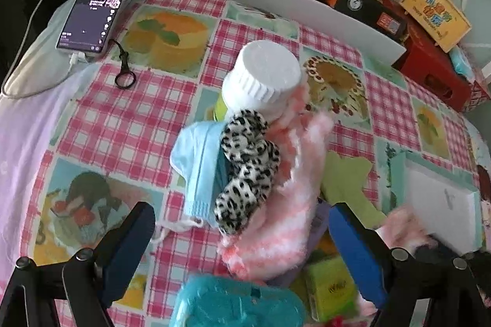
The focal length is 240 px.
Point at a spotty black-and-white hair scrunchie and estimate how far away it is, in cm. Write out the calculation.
Location: (252, 156)
Edges: (243, 229), (254, 111)
Size in the image = sqrt((254 - 243)**2 + (229 - 111)**2) = 119 px
Real size ~ 8.8 cm
Depth = focal length * real size / size in the image = 240 * 8.8 / 119 = 17.7 cm
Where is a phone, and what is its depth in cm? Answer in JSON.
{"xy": [87, 27], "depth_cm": 23.5}
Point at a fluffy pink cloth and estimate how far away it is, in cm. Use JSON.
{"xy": [272, 246], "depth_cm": 18.5}
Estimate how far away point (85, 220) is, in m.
0.173
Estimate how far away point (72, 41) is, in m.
0.230
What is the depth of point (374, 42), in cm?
39.9
